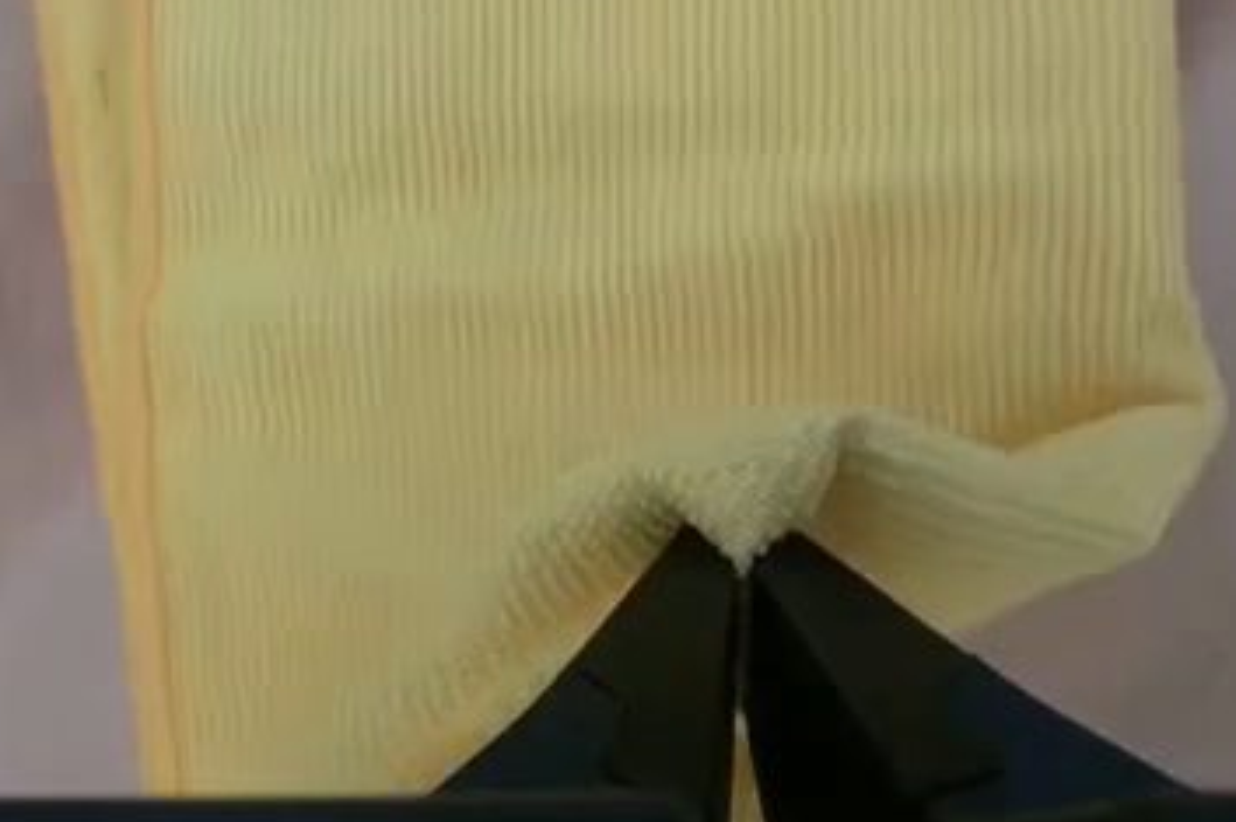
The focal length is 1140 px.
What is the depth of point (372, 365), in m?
0.149
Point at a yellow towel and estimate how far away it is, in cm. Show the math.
Position in the image: (607, 50)
Edge pixels: (76, 274), (1178, 170)
Apparent span = √((1178 - 76)² + (274 - 170)²) = 1107 px
Physical span ≈ 14.5 cm
Distance from the camera = focal length · physical span / apparent span = 1140 · 14.5 / 1107 = 14.9 cm
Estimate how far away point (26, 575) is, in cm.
17.2
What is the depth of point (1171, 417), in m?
0.135
